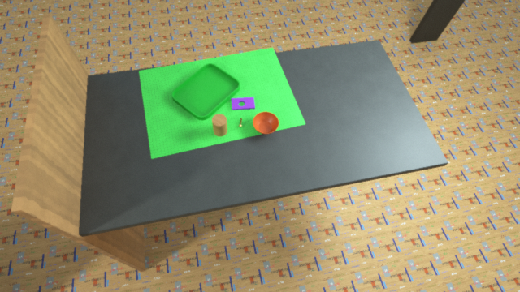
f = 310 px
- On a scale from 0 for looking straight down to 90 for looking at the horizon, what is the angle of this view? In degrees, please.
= 29
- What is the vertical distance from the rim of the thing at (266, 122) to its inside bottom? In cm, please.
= 3
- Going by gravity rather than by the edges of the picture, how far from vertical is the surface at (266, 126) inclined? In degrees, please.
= 89
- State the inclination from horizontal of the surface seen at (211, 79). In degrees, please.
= 0
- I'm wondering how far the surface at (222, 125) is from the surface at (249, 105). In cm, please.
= 17
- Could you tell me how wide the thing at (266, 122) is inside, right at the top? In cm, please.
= 9
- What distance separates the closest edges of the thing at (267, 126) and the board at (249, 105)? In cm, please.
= 5
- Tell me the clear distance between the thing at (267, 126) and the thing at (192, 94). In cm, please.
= 14
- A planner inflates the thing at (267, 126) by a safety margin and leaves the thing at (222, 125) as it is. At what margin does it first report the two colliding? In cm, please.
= 9
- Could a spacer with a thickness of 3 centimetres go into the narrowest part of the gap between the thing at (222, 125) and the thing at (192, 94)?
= yes
